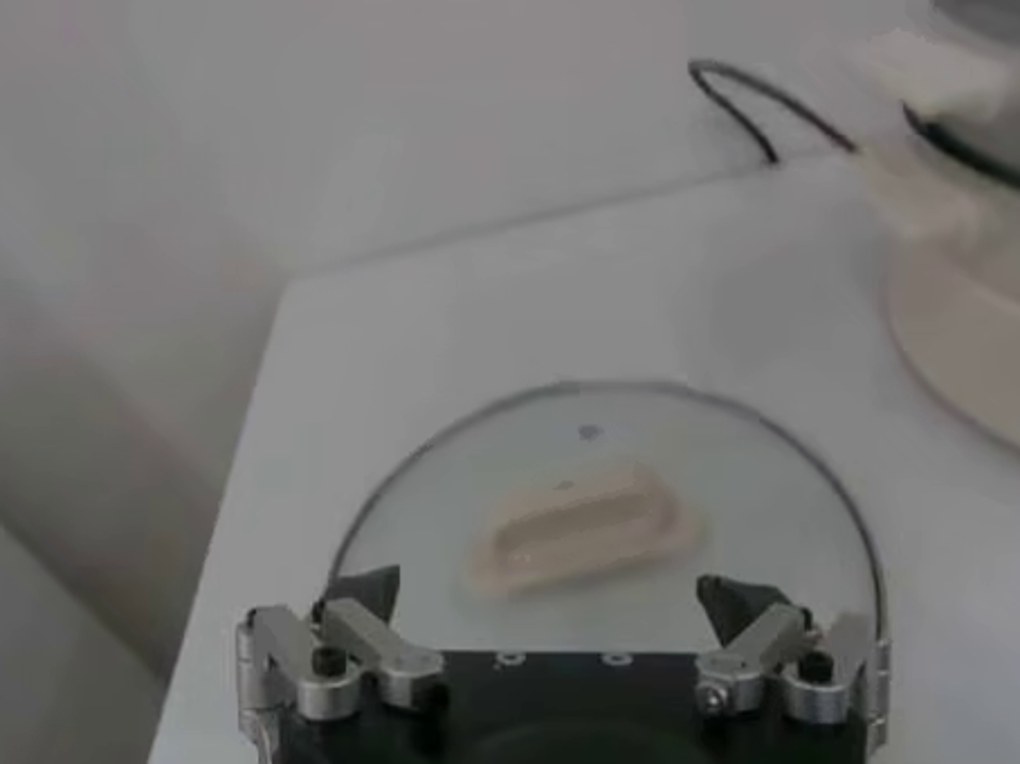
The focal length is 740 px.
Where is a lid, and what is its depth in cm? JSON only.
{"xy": [621, 488], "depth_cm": 34.9}
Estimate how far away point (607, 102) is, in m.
0.60
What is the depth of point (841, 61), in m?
0.60
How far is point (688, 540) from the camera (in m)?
0.35
